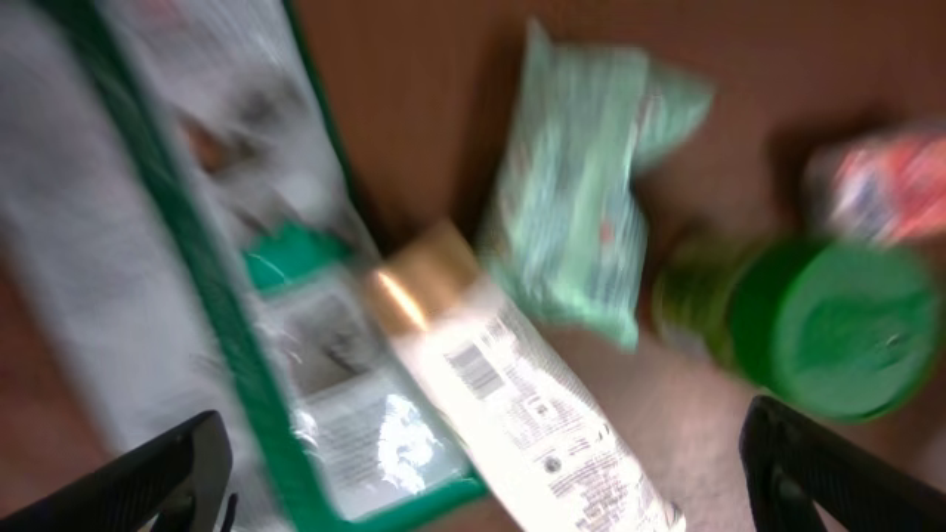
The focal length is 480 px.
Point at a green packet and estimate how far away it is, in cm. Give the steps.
Location: (612, 108)
Edges: (541, 319), (625, 47)
Apparent span = √((625 − 541)² + (319 − 47)²) = 285 px
Physical span ≈ 12.3 cm
Depth = focal length × physical span ÷ apparent span = 480 × 12.3 ÷ 285 = 20.7 cm
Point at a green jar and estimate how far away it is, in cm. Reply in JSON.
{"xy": [809, 312], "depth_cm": 16.2}
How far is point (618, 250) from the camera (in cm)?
19.7
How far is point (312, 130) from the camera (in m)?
0.203
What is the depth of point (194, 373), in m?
0.197
